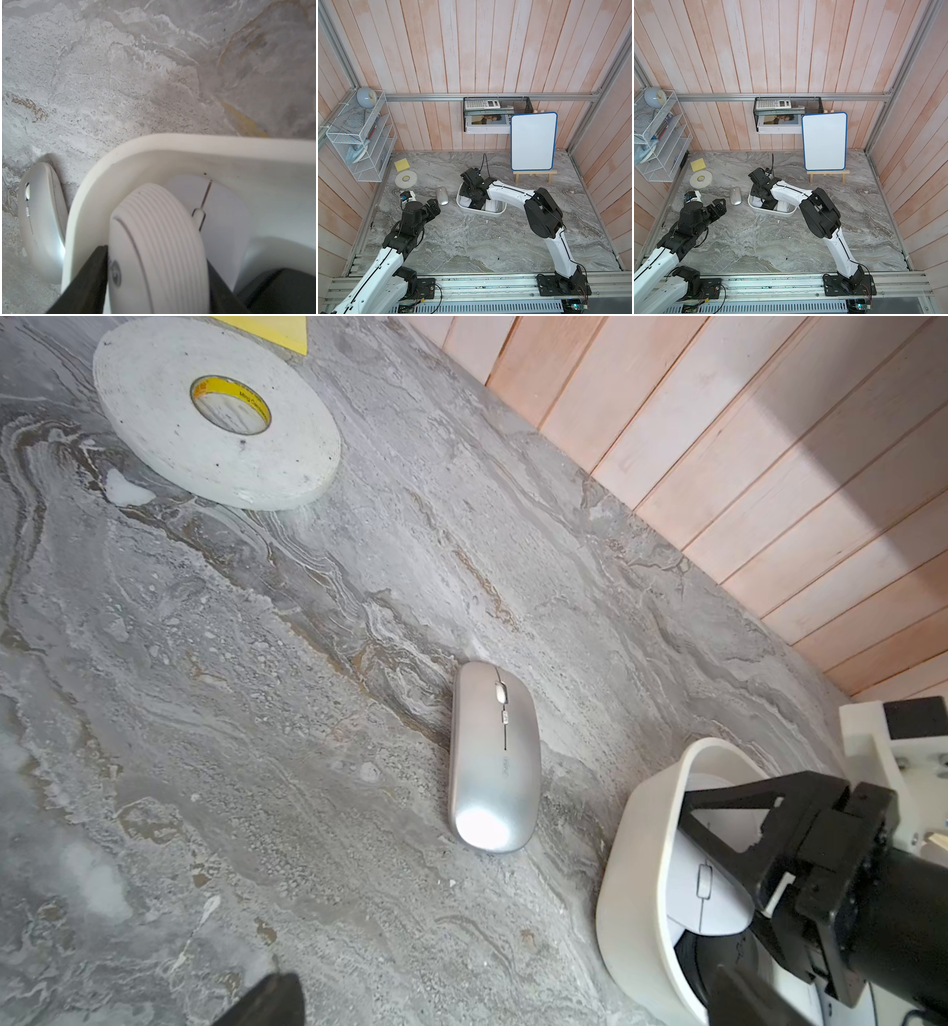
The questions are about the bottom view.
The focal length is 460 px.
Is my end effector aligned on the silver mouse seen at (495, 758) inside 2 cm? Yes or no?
No.
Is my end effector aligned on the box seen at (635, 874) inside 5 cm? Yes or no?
No.
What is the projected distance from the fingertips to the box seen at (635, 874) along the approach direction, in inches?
About 4.9 in.
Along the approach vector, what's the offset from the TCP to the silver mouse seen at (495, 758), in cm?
About 15.6 cm.
